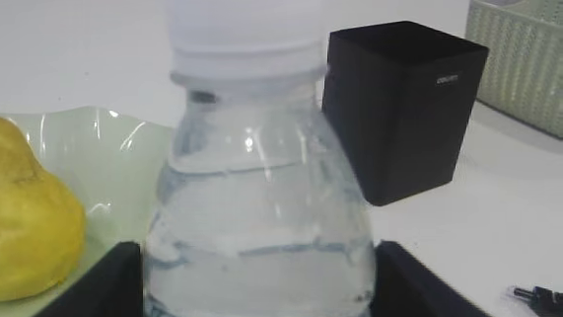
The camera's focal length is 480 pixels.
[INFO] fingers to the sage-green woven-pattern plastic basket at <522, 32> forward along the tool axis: 31.9 cm
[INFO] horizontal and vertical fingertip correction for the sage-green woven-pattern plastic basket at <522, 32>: 22.5 cm to the right, 1.9 cm up
